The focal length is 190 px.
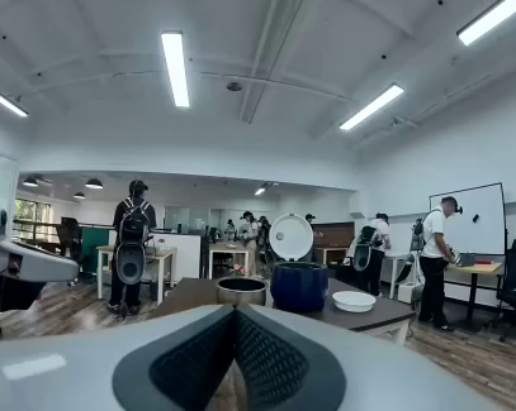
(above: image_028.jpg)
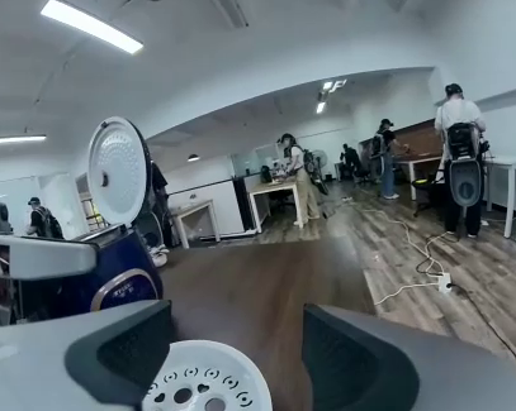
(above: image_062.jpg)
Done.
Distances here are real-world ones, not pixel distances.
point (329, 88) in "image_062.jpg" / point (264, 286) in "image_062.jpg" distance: 17ft
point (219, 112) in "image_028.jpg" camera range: 12ft
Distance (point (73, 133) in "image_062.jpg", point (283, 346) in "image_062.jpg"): 19ft
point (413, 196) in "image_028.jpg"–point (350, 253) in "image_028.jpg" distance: 5ft
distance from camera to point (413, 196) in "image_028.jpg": 10ft
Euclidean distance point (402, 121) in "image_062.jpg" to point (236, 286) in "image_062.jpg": 15ft
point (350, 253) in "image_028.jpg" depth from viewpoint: 13ft
